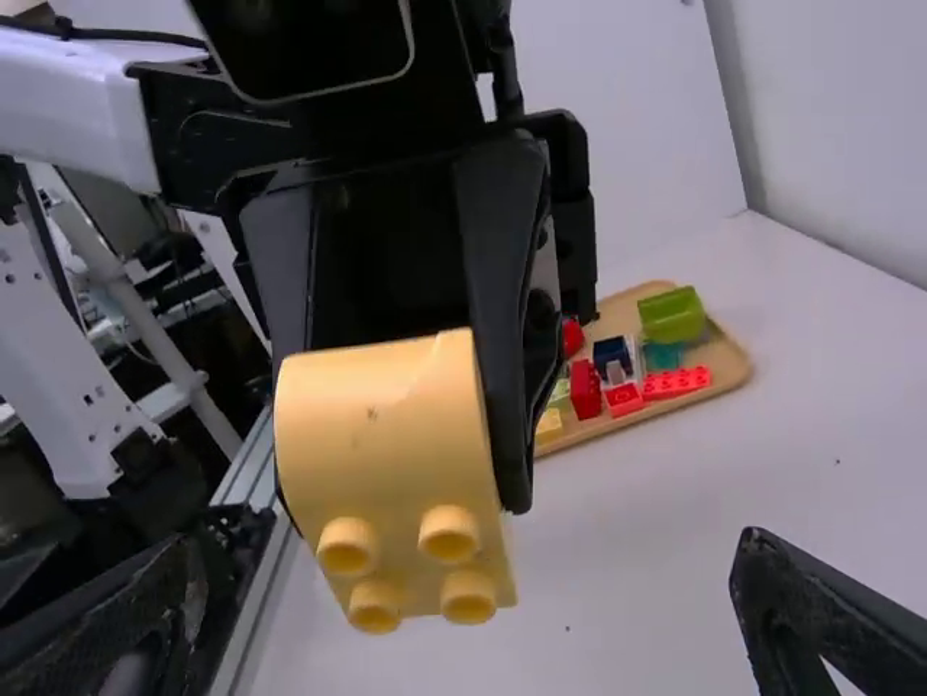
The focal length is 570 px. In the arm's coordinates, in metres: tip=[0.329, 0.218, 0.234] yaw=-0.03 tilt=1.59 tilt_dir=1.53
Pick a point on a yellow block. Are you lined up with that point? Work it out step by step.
Yellow block: pixel (384, 460)
Spot straight below the gripper: (469, 563)
Error right in the image ≈ -0.003 m
Error up in the image ≈ -0.002 m
Image right, in the arm's axes = (cos(yaw), sin(yaw)) = (cos(-0.03), sin(-0.03)) = (1.000, -0.030)
Image up, in the arm's axes = (-sin(yaw), cos(yaw)) = (0.030, 1.000)
Move = error right × image right + error up × image up = -0.003 × (1.000, -0.030) + (-0.002) × (0.030, 1.000) = (-0.003, -0.002) m
Target = tip + move = (0.329, 0.218) + (-0.003, -0.002) = (0.326, 0.216) m
Length of the move = √((-0.003)² + (-0.002)²) = 0.004 m
Lined up (within 0.02 m)? 0.004 < 0.02, so yes
